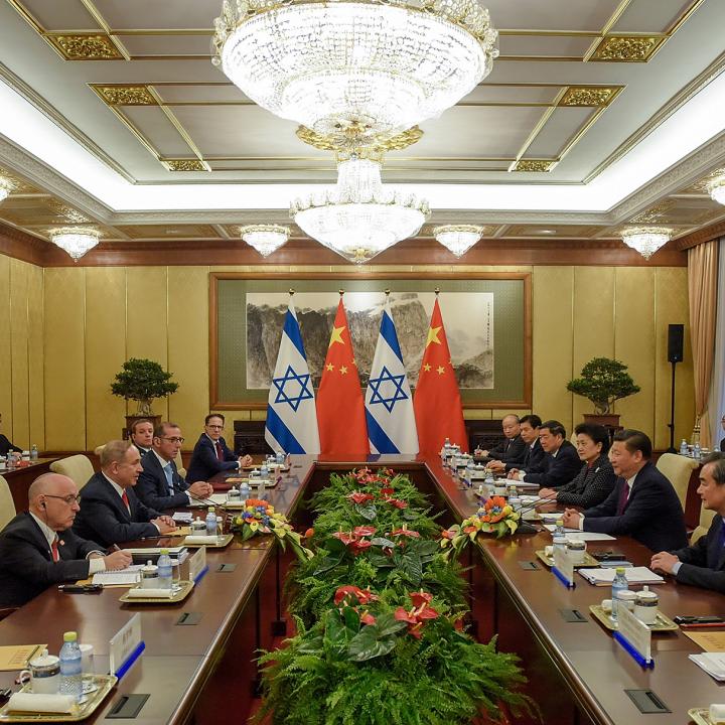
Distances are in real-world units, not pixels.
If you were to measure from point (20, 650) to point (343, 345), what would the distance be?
267 inches

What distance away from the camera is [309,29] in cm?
288

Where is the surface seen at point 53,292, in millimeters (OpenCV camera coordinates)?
(-4215, -956, 9953)

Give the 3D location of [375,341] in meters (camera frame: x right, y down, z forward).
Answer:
(0.17, -0.28, 9.92)

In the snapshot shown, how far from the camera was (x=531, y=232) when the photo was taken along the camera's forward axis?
29.7 feet

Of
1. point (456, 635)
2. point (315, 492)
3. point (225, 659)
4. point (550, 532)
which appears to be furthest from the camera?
point (315, 492)

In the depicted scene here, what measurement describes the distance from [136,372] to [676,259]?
7.26 metres

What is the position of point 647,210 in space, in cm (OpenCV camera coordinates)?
(299, -159, 764)

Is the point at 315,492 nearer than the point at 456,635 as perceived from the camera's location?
No

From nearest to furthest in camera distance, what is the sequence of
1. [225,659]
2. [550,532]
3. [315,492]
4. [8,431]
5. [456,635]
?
[456,635]
[225,659]
[550,532]
[315,492]
[8,431]

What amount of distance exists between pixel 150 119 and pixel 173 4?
2099mm

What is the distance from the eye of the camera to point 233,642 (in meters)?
2.93

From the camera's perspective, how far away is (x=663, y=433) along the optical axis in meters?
9.88

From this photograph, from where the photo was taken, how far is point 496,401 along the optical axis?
32.6ft

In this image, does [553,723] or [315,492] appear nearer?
[553,723]

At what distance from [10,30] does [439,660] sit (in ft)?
14.1

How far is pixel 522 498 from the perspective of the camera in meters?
4.89

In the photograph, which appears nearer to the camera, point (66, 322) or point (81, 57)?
point (81, 57)

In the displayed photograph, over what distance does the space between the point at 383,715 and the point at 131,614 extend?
3.51 feet

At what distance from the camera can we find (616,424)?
30.0 ft

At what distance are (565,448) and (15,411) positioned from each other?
694 centimetres

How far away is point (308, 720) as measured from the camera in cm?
199

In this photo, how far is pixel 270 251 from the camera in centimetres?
841
